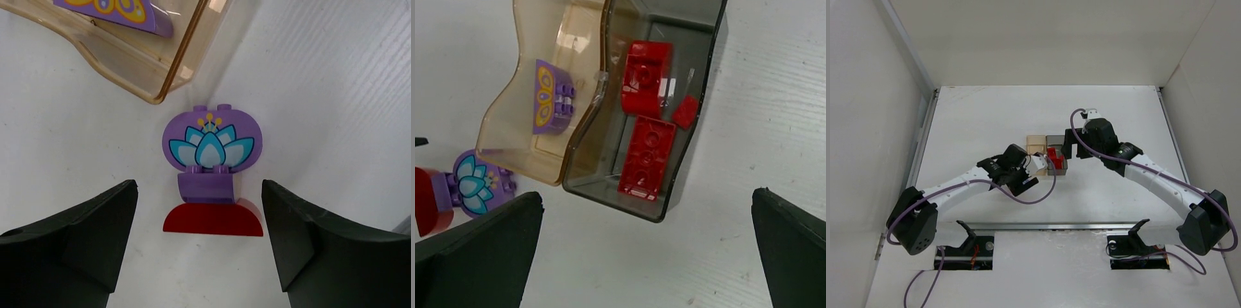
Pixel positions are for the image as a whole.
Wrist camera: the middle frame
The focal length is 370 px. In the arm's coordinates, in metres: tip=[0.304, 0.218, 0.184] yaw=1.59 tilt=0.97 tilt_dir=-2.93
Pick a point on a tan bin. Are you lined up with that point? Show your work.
Tan bin: pixel (569, 28)
Going straight down, the gripper lands at: (703, 186)
Gap right in the picture ~ -0.119 m
Gap up in the picture ~ 0.144 m
Picture right, in the arm's axes = (cos(yaw), sin(yaw)) = (cos(1.59), sin(1.59)) = (-0.019, 1.000)
Picture up, in the arm's axes = (-sin(yaw), cos(yaw)) = (-1.000, -0.019)
Move = gap right * picture right + gap up * picture up = -0.119 * (-0.019, 1.000) + 0.144 * (-1.000, -0.019) = (-0.142, -0.122) m
Target = tip + move = (0.304, 0.218) + (-0.142, -0.122) = (0.162, 0.096) m
Distance to move = sqrt((-0.142)**2 + (-0.122)**2) = 0.187 m
Lined up (within 0.02 m)? 0.187 >= 0.02, so no
